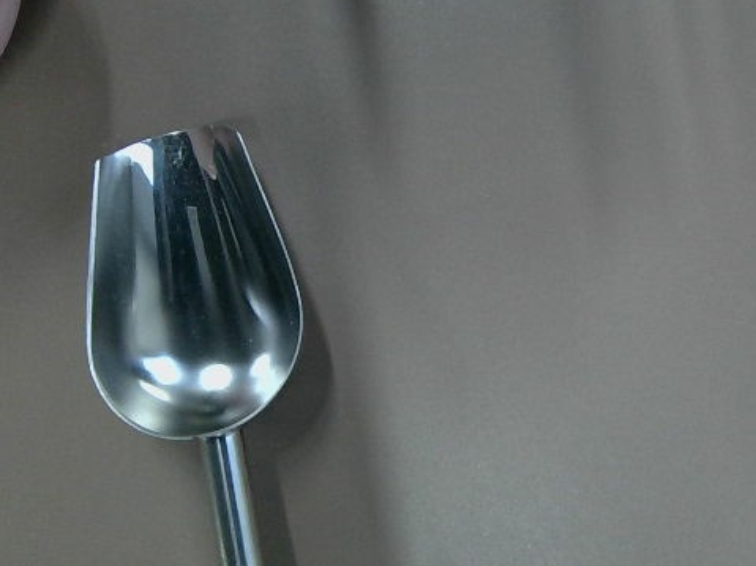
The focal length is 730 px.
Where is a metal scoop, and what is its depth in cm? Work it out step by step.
Location: (193, 300)
Endpoints: (98, 388), (278, 388)
Apparent size = 278 - 98 = 180 px
Actual size ≈ 7.9 cm
Depth = focal length * actual size / apparent size = 730 * 7.9 / 180 = 32.0 cm
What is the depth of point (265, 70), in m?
0.36
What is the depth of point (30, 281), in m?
0.36
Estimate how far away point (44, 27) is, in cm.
35.9
